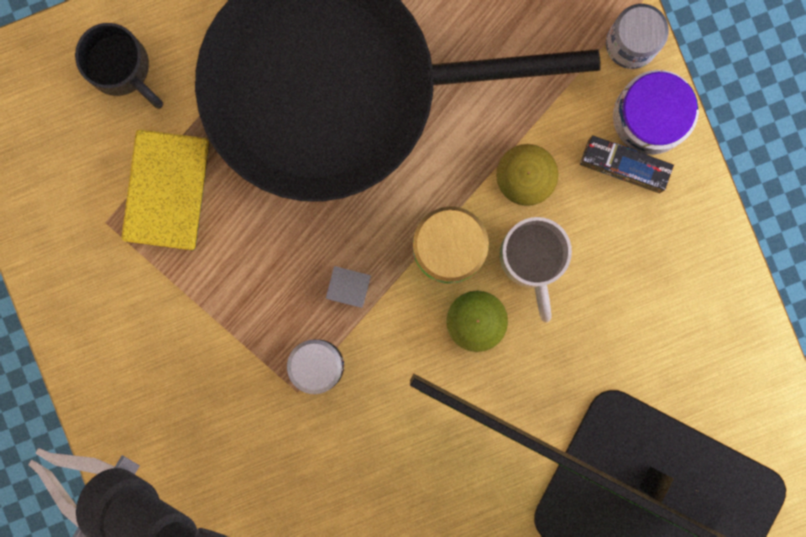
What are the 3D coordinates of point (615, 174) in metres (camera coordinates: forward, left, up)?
(2.994, -0.214, 0.094)

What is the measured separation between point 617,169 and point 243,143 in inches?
15.00

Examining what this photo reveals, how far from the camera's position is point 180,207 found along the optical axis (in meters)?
3.007

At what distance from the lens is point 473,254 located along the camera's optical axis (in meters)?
2.921

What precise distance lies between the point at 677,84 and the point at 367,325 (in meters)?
0.401

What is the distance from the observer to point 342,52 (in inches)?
119.38

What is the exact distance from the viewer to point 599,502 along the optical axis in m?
3.018

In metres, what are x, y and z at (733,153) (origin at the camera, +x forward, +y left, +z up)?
(3.741, -0.414, 0.145)

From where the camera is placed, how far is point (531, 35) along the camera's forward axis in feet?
9.962

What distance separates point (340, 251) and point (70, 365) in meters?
0.298

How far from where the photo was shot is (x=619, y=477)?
118.84 inches

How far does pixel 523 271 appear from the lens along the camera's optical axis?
3.029 meters

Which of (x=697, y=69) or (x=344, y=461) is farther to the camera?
(x=697, y=69)

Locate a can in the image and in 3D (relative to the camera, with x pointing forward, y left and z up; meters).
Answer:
(450, 244), at (2.921, -0.046, 0.023)

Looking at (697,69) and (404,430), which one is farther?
(697,69)

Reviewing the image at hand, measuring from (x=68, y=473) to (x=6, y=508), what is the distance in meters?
0.089

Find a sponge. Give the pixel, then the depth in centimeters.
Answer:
(165,190), 300.8 centimeters

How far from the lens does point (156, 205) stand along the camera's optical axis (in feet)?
9.867
